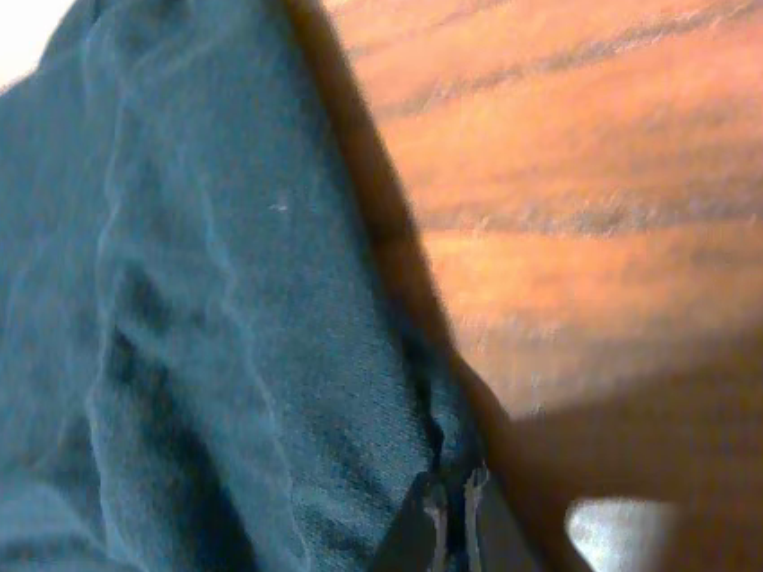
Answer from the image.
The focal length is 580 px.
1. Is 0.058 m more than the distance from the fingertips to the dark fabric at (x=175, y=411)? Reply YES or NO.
NO
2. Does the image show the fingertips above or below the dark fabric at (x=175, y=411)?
below
